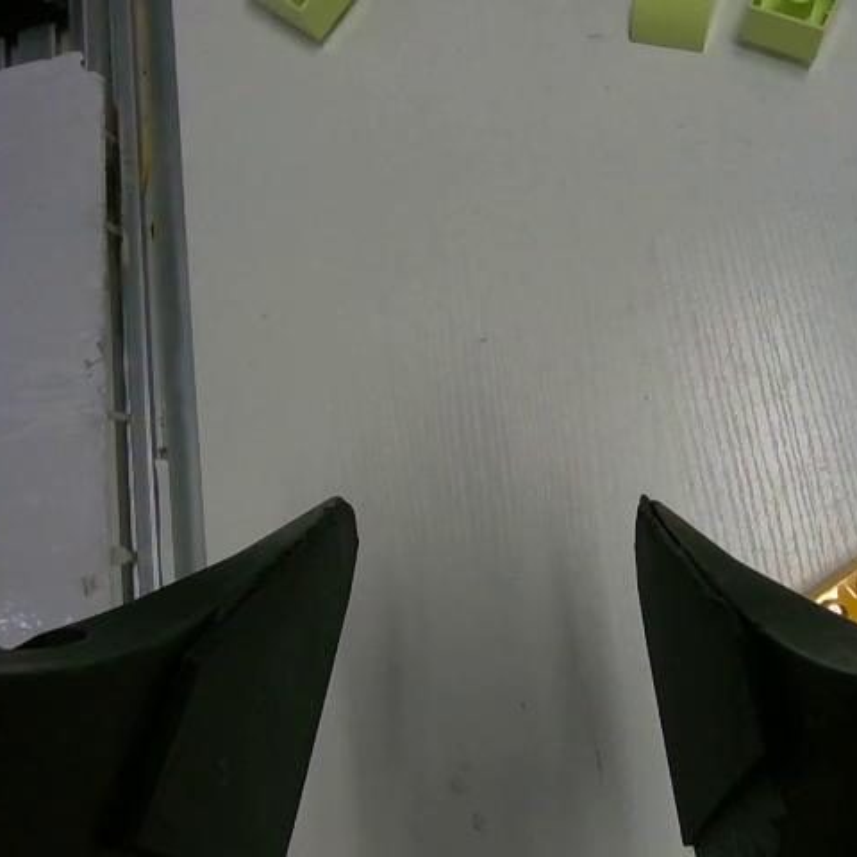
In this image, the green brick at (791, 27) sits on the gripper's right.
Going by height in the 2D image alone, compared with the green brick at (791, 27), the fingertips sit lower.
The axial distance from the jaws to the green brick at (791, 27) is 8.5 in.
